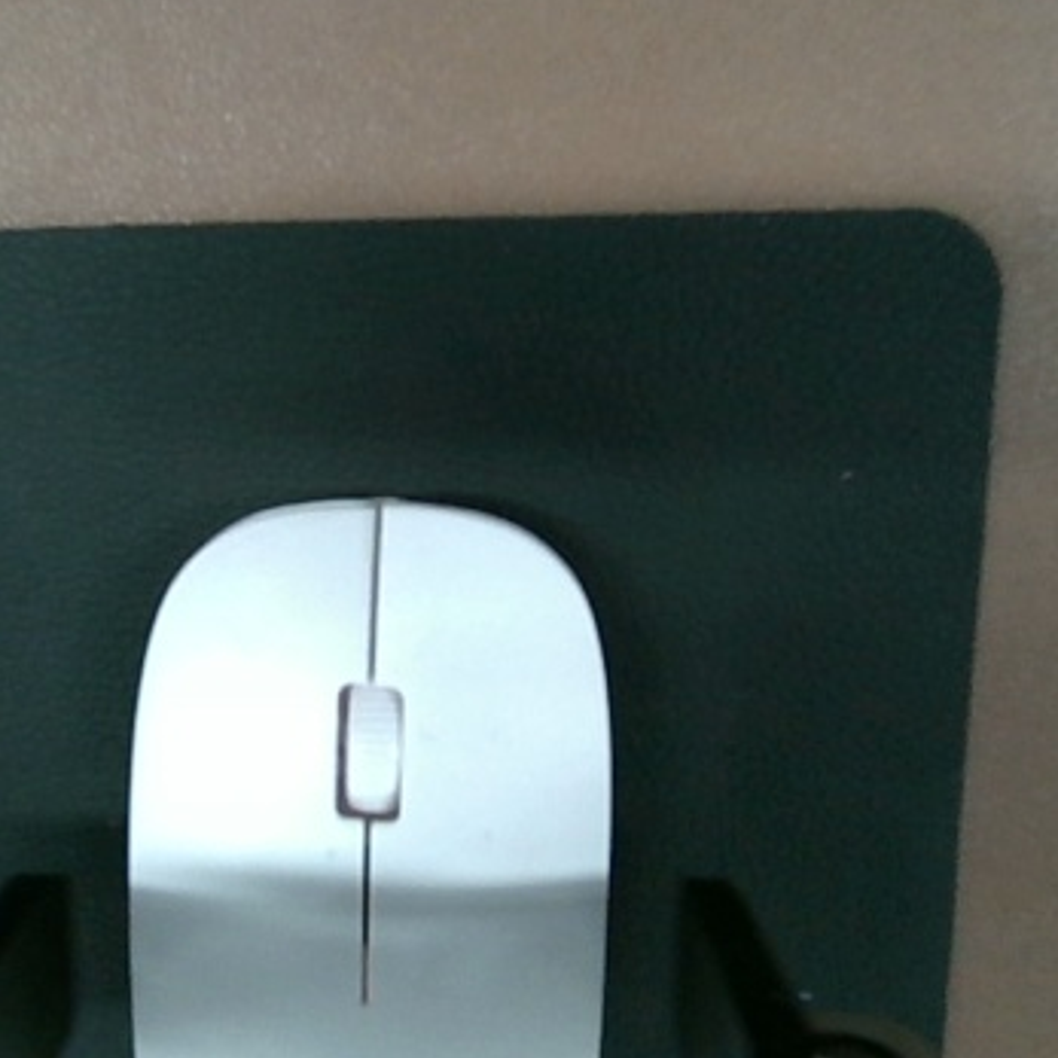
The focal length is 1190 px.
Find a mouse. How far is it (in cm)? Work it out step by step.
Position in the image: (370, 818)
Opposite edges: (129, 862), (608, 862)
Size in pixels = 608 - 129 = 479 px
True size ≈ 5.8 cm
Distance = focal length · true size / size in pixels = 1190 · 5.8 / 479 = 14.4 cm
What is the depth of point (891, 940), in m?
0.16
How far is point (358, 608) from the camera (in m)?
0.14
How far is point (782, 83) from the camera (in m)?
0.14
